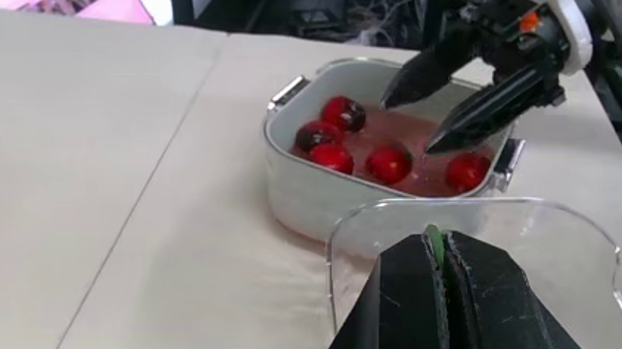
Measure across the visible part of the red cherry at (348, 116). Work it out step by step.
Actual span ≈ 3.1 cm
Edges: (326, 105), (364, 124)
Apparent span = √((364 − 326)² + (124 − 105)²) = 42 px
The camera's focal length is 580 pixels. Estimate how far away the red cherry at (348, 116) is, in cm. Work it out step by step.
Depth = focal length × actual span / apparent span = 580 × 3.1 / 42 = 42.8 cm
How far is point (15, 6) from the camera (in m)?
0.822
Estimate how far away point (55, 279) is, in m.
0.347
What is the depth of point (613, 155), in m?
0.509
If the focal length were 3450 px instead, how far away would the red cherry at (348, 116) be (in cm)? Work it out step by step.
Depth = focal length × actual span / apparent span = 3450 × 3.1 / 42 = 254.6 cm
